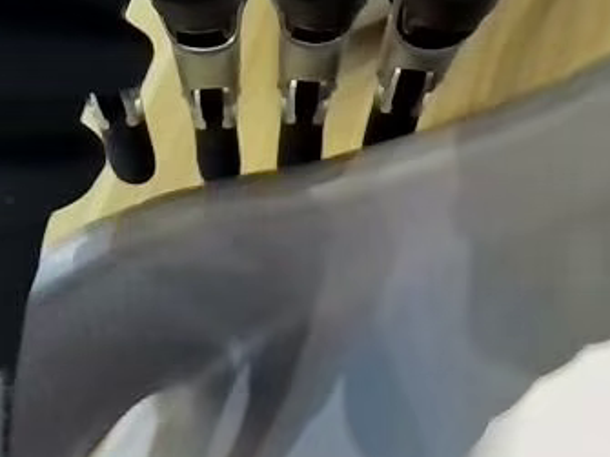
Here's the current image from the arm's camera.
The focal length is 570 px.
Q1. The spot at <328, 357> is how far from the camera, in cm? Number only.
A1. 13.0

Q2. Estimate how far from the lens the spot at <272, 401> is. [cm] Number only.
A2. 13.2

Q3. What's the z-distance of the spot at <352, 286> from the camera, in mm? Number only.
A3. 128

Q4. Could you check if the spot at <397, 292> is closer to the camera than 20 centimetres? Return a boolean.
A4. true

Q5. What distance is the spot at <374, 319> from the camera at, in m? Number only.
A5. 0.129

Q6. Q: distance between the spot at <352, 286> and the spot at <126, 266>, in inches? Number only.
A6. 1.9

